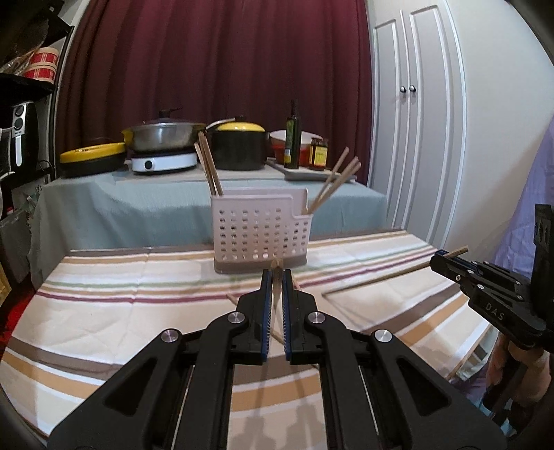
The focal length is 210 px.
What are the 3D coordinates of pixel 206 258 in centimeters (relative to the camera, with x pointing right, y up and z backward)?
(-14.9, -7.1, -42.5)

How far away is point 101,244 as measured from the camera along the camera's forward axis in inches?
19.12

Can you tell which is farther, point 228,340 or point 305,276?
point 305,276

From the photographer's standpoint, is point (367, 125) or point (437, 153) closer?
point (437, 153)

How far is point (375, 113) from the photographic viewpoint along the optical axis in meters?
1.078

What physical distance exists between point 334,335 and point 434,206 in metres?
1.014

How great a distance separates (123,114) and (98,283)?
908 mm

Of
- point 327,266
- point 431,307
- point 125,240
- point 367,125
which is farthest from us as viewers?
point 367,125

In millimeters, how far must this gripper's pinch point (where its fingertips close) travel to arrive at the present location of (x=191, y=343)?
72

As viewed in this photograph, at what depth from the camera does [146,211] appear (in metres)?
0.510

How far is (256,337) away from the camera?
0.232ft

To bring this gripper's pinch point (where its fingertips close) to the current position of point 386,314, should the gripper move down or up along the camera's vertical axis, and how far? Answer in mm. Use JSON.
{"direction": "down", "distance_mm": 111}

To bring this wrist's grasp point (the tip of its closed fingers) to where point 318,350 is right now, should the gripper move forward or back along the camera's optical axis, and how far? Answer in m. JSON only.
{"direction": "back", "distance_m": 0.066}

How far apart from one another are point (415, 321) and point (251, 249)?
313 millimetres

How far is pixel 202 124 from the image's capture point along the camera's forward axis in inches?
24.81

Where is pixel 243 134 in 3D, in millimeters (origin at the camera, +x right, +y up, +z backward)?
(-113, 302, -672)

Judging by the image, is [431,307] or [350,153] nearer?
[431,307]

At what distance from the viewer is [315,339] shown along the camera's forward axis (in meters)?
0.070

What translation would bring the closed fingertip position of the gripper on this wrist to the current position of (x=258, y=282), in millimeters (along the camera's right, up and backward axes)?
(-34, -68, -234)

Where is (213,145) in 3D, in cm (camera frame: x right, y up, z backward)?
(-23.1, 28.5, -71.0)

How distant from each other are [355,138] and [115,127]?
49.89 inches

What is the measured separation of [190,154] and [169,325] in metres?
0.582

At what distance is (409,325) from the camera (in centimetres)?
26.1

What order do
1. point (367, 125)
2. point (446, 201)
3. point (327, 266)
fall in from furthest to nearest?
point (367, 125), point (446, 201), point (327, 266)

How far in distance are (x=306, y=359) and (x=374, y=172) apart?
1305 mm

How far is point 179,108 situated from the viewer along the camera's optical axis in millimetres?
723

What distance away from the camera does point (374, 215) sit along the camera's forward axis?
0.742 m
